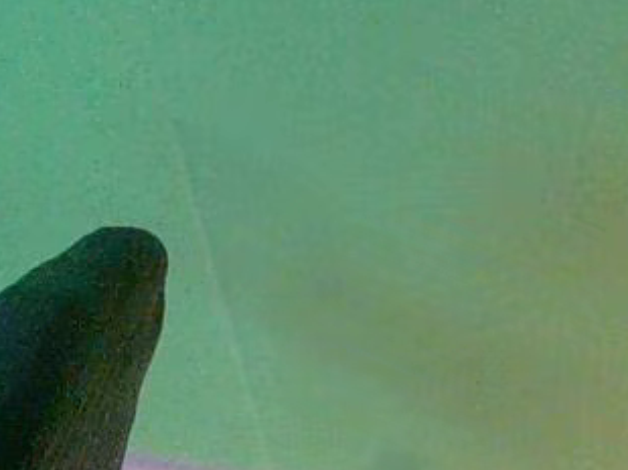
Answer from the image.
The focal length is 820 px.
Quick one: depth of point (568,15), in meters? Around 0.137 metres.
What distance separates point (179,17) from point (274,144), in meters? Around 0.033 metres.
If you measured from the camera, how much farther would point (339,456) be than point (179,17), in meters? Around 0.087 metres.
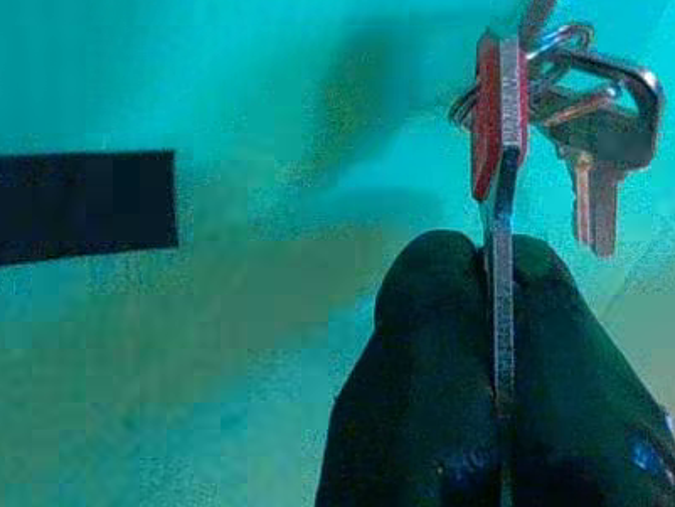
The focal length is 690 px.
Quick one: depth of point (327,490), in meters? Around 0.067 metres.
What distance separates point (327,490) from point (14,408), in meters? Around 0.058 metres.
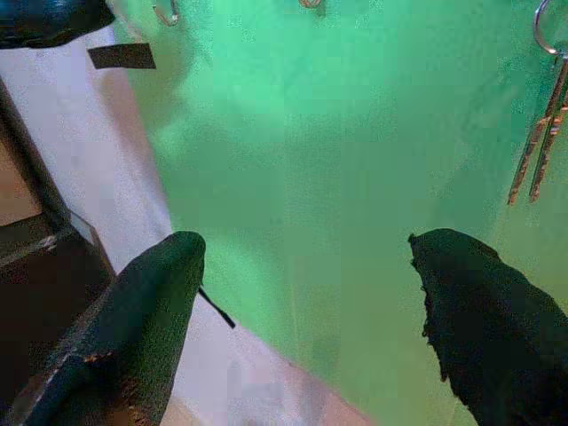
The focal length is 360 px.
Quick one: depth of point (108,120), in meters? Around 0.349 metres.
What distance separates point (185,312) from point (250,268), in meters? Around 0.204 metres.
